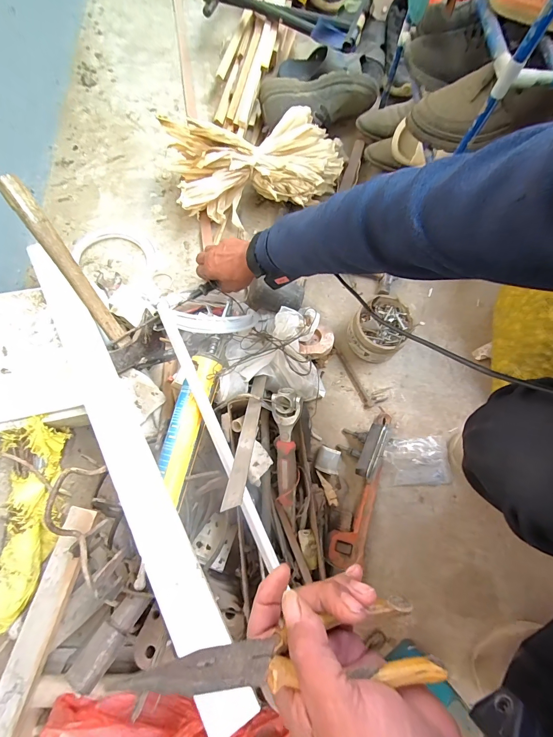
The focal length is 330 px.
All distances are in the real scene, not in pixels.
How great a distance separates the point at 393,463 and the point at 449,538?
0.155 metres

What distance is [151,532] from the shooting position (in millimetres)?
401

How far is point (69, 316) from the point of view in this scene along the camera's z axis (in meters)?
0.548

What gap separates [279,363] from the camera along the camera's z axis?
22.12 inches

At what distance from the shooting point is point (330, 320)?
69.1cm

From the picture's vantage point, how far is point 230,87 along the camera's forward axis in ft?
2.670

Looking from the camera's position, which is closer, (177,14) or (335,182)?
(335,182)

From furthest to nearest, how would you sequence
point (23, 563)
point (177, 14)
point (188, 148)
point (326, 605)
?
point (177, 14) > point (188, 148) > point (23, 563) > point (326, 605)

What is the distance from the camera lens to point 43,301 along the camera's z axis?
57.7 centimetres

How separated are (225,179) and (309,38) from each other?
1.762 feet

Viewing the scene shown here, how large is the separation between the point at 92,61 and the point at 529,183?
1.175 m

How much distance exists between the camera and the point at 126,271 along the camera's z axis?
27.42 inches

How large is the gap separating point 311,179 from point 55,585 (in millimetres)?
812

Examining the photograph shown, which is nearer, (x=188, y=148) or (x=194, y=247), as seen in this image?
(x=188, y=148)

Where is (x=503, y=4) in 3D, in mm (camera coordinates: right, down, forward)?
(278, -445, 404)

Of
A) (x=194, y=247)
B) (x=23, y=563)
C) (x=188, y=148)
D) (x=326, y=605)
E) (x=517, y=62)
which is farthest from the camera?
(x=194, y=247)

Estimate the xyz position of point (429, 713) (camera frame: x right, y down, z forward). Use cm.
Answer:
(8.7, 19.5, 18.7)

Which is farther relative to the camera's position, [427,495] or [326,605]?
[427,495]

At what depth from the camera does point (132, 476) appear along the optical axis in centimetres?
43.7

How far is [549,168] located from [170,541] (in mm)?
484

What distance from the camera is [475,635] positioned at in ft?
1.729

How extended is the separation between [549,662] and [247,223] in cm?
88.0

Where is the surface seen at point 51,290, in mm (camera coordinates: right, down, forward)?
(-385, -134, 566)
